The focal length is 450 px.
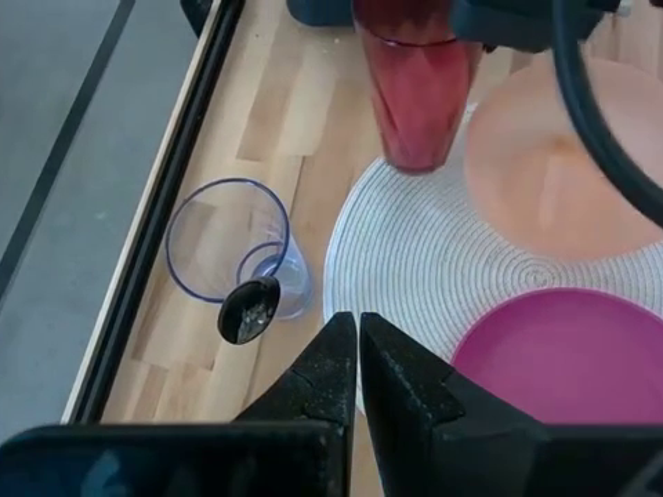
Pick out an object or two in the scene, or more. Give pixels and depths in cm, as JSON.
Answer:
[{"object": "teal-handled spoon", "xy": [249, 309], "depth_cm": 24.8}]

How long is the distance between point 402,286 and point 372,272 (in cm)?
3.1

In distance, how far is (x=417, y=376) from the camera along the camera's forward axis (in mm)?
72

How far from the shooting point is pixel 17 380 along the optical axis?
1366 millimetres

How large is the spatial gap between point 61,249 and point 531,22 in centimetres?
164.9

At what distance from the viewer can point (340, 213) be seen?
0.443 metres

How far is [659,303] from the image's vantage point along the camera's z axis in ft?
1.229

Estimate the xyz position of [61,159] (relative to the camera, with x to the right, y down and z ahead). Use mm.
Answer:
(-999, -329, 1611)

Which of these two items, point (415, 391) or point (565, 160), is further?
point (565, 160)

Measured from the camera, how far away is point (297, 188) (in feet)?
1.517

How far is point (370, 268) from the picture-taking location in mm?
421

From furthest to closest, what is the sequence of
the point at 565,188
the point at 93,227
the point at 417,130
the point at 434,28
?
1. the point at 93,227
2. the point at 565,188
3. the point at 417,130
4. the point at 434,28

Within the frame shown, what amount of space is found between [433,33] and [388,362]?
28.9 cm

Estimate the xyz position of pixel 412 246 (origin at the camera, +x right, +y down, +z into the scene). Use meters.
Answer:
(0.075, -0.002, 0.422)

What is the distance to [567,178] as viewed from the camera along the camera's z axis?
1.363 feet

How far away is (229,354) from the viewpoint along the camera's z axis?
1.379ft

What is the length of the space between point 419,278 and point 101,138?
5.155ft
